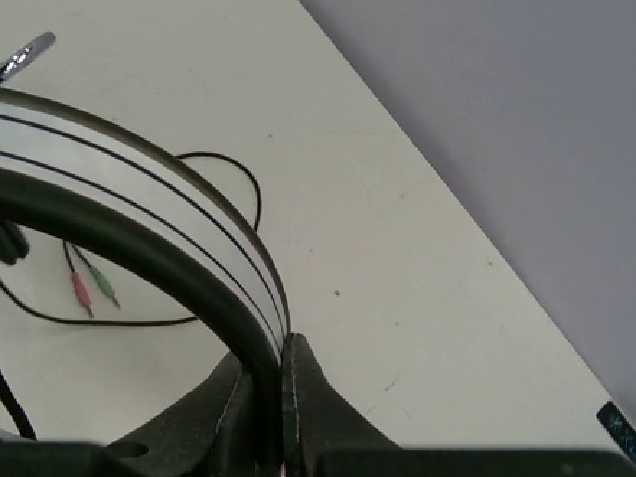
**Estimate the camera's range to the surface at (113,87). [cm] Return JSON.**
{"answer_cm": 64.9}

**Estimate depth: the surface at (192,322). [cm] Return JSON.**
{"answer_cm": 54.9}

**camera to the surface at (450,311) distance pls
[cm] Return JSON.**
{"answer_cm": 64.6}

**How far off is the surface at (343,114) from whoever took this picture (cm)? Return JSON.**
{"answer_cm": 73.6}

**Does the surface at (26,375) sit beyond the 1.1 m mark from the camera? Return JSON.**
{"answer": false}

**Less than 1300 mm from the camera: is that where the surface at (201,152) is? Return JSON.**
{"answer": true}

